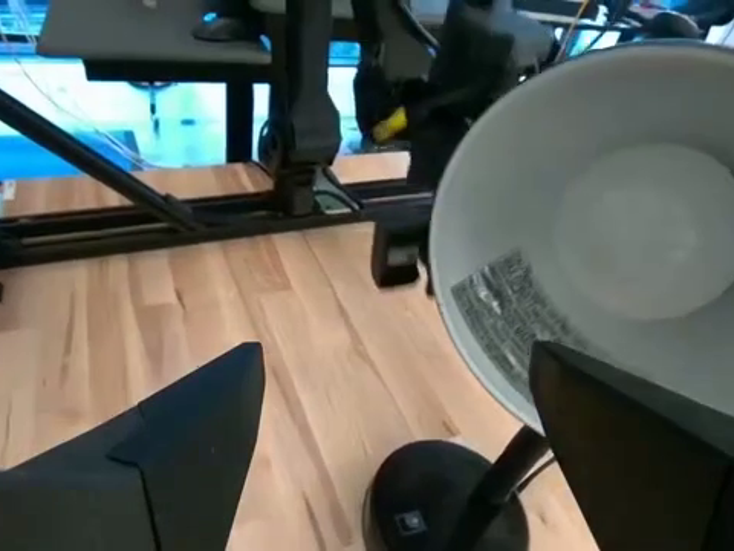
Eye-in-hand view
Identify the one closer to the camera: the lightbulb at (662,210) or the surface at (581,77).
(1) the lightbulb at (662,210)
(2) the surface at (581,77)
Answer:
(2) the surface at (581,77)
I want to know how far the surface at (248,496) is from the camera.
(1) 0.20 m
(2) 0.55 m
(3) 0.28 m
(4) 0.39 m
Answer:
(4) 0.39 m
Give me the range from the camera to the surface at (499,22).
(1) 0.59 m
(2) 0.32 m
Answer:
(2) 0.32 m
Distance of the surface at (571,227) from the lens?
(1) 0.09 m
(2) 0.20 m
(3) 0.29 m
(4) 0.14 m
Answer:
(2) 0.20 m
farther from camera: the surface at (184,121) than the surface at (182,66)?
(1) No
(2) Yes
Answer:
(2) Yes
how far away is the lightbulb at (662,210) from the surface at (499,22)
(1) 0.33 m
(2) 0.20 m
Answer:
(2) 0.20 m
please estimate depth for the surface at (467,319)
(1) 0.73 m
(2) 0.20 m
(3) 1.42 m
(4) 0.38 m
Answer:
(2) 0.20 m
